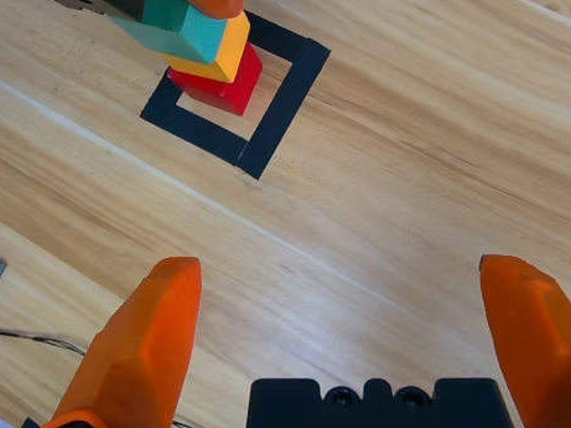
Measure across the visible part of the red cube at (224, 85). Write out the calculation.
Real size: about 4.9 cm
Edges: (191, 96), (260, 74)
Size in pixels = sqrt((260 - 191)^2 + (96 - 74)^2) = 72 px
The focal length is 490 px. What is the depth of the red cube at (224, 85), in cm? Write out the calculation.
Depth = focal length * real size / size in pixels = 490 * 4.9 / 72 = 33.3 cm
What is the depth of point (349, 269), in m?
0.321
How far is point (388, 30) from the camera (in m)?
0.328
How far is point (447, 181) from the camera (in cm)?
31.7
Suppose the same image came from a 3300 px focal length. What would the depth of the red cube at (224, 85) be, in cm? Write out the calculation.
Depth = focal length * real size / size in pixels = 3300 * 4.9 / 72 = 224.6 cm
